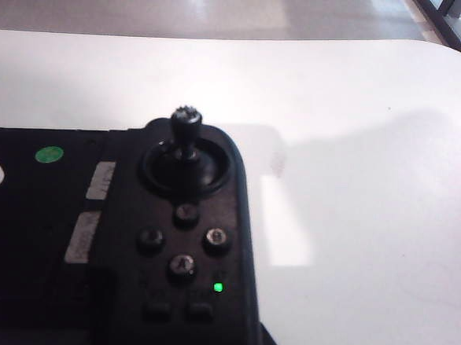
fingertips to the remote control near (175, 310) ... 2 centimeters.
